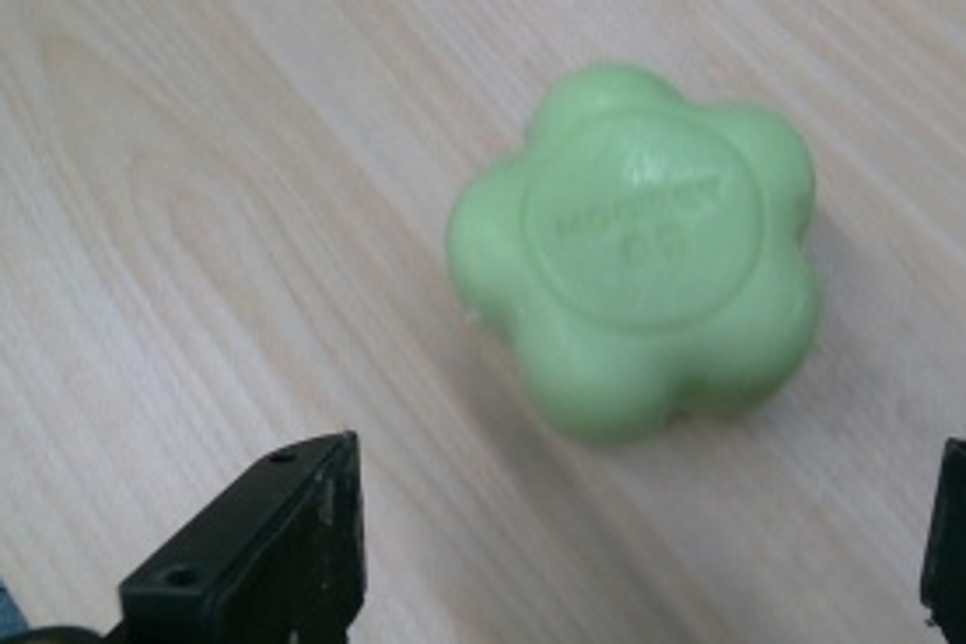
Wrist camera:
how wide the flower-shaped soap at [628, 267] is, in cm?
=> 5.7 cm
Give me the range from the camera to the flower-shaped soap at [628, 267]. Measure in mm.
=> 118 mm
